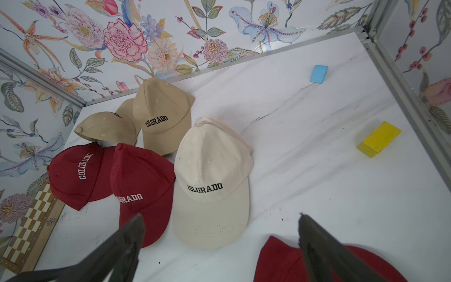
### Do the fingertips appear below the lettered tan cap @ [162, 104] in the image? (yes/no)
Yes.

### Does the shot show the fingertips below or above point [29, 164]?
Below.

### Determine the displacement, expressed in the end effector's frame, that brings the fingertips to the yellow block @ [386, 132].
Right: 30.7cm, down: 3.9cm and forward: 20.5cm.

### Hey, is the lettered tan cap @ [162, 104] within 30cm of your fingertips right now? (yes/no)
No.

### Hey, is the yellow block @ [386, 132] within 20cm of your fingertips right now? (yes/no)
No.

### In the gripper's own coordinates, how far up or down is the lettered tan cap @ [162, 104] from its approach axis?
Down: 4.4cm.

